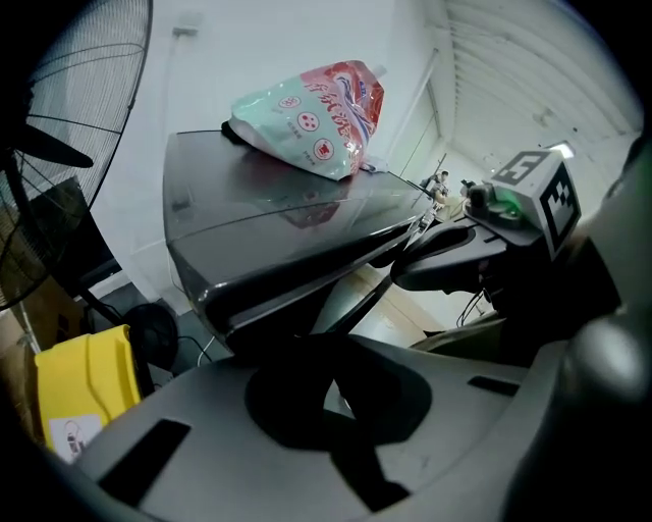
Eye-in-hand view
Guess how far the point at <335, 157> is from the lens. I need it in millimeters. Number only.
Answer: 153
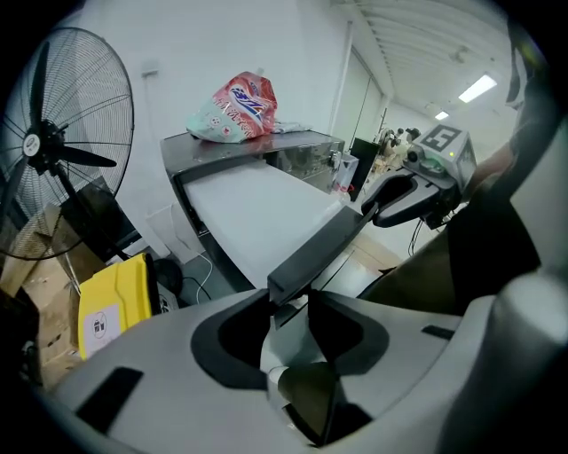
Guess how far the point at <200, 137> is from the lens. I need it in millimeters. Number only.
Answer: 253
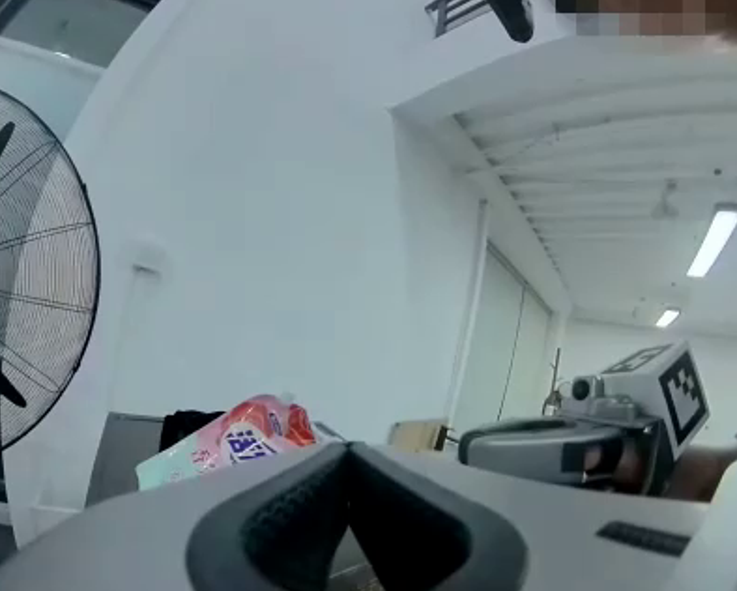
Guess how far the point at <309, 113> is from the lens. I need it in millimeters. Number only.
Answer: 1067
